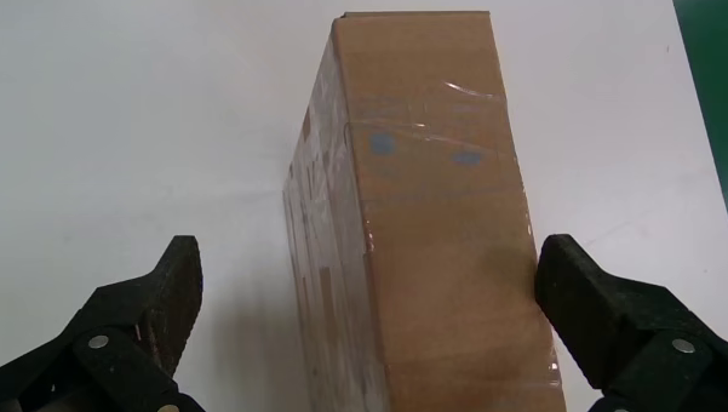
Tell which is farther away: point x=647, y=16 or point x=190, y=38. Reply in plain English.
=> That would be point x=647, y=16.
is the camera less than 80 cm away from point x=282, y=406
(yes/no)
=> Yes.
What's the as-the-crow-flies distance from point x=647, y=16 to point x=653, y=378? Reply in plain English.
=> ~43.5 cm
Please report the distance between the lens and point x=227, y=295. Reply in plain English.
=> Roughly 35.1 cm from the viewpoint.
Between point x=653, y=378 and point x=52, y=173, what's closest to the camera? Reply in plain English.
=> That's point x=653, y=378.
